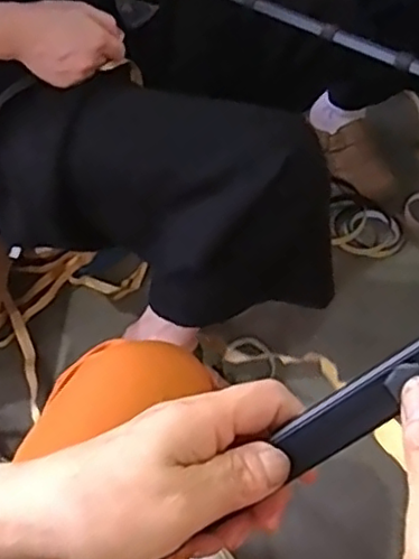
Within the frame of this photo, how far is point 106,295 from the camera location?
1073 millimetres

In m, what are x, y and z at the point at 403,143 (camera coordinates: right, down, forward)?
(0.366, -0.255, 1.264)

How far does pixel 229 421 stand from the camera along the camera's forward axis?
0.284 meters

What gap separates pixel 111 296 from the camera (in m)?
1.070

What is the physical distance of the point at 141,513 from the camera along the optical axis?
10.13 inches

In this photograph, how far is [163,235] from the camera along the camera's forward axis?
71.0 centimetres

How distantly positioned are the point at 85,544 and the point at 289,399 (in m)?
0.099

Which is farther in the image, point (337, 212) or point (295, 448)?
point (337, 212)

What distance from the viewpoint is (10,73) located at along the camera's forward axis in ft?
2.193

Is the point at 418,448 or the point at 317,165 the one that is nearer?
the point at 418,448

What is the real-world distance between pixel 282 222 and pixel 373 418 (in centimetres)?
42.1

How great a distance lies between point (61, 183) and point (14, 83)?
0.111m

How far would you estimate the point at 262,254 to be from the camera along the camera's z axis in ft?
2.337

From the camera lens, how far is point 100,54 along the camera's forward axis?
0.655 metres

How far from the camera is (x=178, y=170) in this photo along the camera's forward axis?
0.666m

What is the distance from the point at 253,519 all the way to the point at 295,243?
444 mm

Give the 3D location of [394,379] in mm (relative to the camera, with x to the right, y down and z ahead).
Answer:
(71, 38, 264)

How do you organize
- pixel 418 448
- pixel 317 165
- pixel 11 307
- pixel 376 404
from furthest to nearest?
pixel 11 307, pixel 317 165, pixel 376 404, pixel 418 448

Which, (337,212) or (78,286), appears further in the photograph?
(337,212)

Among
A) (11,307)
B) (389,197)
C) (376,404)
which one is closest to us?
(376,404)

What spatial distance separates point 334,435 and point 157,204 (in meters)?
0.437

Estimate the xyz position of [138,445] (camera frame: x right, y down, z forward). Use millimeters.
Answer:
(-27, 63, 268)

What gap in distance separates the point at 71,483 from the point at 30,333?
0.809 m
